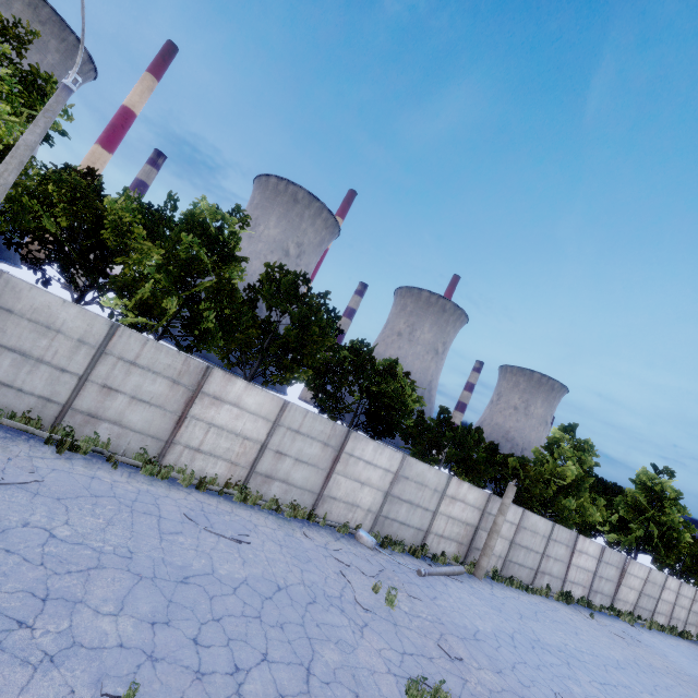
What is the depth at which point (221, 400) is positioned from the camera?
1226 centimetres

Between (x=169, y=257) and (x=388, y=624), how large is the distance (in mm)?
14310

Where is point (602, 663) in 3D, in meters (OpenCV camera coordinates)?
(9.83, 12.20, 13.53)

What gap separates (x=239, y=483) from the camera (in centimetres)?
1268

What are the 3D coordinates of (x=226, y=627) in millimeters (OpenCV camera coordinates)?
(-2248, 5106, 6395)

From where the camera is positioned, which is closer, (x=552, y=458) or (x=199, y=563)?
(x=199, y=563)

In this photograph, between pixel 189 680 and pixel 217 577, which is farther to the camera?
pixel 217 577

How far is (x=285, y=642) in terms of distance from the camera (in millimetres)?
6719

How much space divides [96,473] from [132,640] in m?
5.50

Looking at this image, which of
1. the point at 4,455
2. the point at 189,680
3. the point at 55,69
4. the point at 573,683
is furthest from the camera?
the point at 55,69

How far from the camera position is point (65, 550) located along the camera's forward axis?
251 inches

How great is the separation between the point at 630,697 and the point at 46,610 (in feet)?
57.0

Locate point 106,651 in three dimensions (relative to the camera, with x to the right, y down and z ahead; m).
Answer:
(-3.44, 4.29, 4.94)

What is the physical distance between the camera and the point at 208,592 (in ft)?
23.1

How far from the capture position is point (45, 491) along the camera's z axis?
768 cm

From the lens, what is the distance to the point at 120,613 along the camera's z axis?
564 centimetres

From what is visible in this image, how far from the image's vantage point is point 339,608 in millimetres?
8719

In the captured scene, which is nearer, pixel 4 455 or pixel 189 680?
pixel 189 680

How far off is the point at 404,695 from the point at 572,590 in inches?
817

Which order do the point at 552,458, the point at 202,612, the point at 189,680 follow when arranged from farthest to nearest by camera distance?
1. the point at 552,458
2. the point at 202,612
3. the point at 189,680

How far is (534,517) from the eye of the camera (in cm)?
1952

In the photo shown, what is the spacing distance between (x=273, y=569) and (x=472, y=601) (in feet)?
29.4

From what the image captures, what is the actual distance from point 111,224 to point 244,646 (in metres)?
14.7
